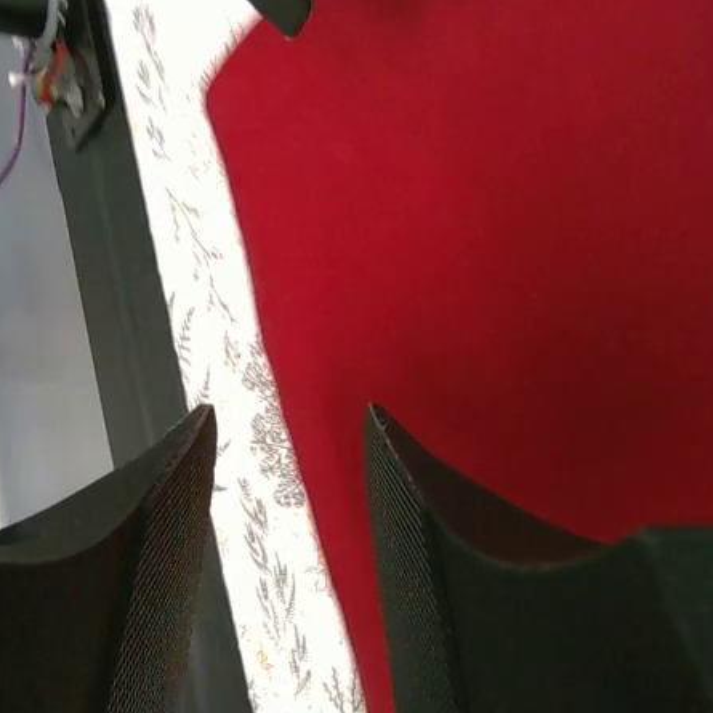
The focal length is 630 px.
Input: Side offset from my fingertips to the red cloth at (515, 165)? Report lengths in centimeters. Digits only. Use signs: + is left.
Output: -5.8
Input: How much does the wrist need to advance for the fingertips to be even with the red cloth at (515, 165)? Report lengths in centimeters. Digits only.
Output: 5.7
